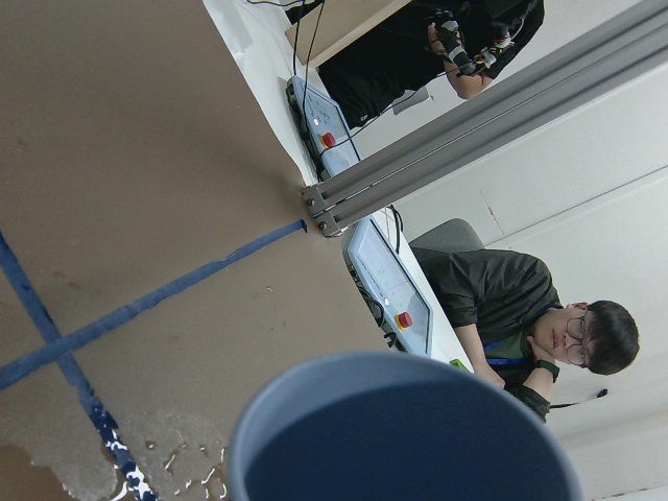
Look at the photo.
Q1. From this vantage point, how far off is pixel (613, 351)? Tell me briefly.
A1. Close to 50.3 inches.

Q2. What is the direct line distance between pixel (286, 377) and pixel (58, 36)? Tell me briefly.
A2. Around 13.5 inches.

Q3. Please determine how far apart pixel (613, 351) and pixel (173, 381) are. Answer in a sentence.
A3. My estimate is 50.8 inches.

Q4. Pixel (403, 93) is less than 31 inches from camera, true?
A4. No

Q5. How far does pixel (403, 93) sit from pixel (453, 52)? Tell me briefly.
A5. 14.6 inches or so.

